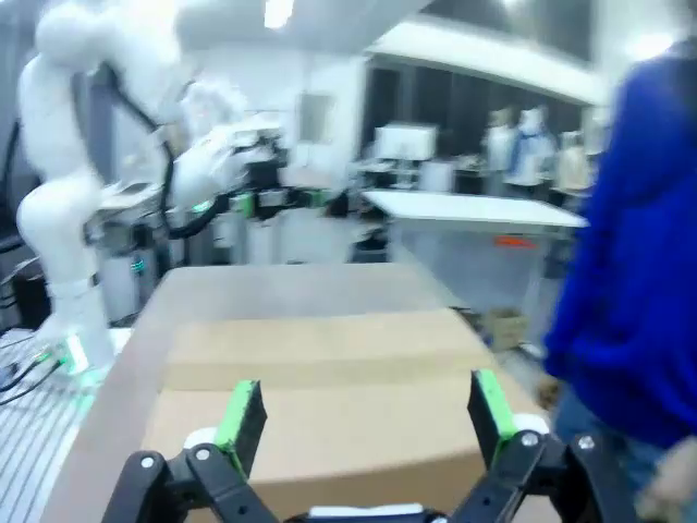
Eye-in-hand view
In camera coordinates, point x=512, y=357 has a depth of 86.3 inches.
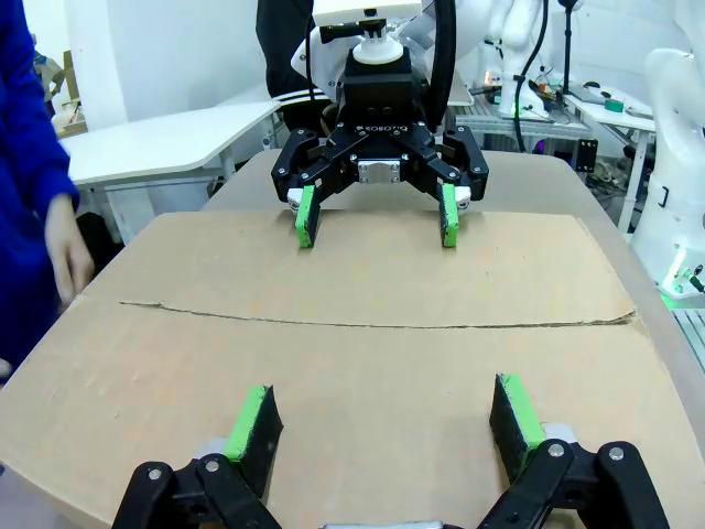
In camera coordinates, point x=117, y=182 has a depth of 32.9 inches.
